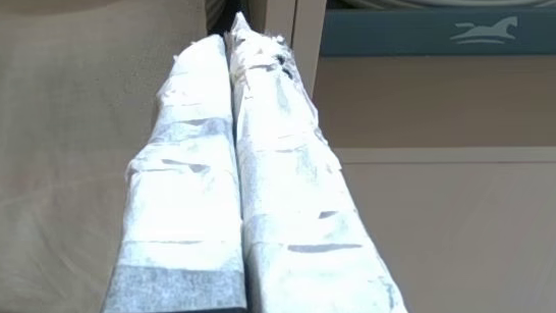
Work out whether pixel (505, 299) or the grey-blue tray seen at (489, 30) is the more distant one.
pixel (505, 299)
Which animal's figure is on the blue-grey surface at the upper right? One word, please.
Horse
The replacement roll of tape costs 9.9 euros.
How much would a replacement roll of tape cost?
9.9 euros
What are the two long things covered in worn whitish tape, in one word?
Fingers
How far does the camera sit from pixel (189, 8) in centimeters? A rough figure will do.
38 cm
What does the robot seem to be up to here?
It seems to be reaching forward with its gripper closed, not clearly holding anything.
